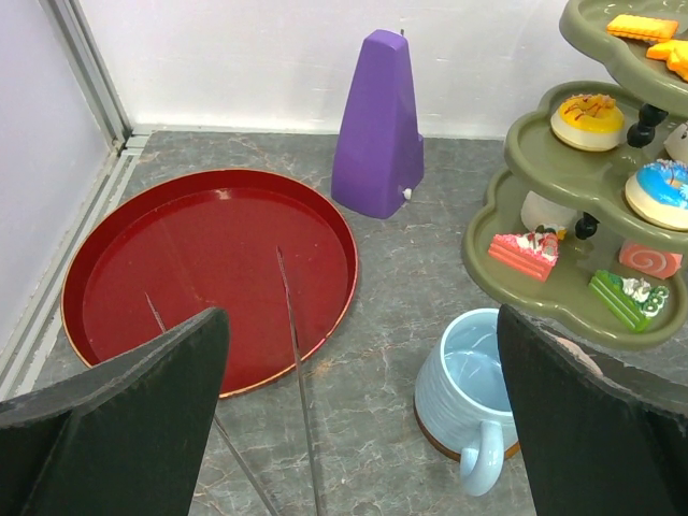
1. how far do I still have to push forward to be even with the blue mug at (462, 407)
5.1 cm.
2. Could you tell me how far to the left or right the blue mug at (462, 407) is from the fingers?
Right by 7.2 cm.
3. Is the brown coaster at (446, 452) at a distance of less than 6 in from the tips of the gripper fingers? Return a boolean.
False
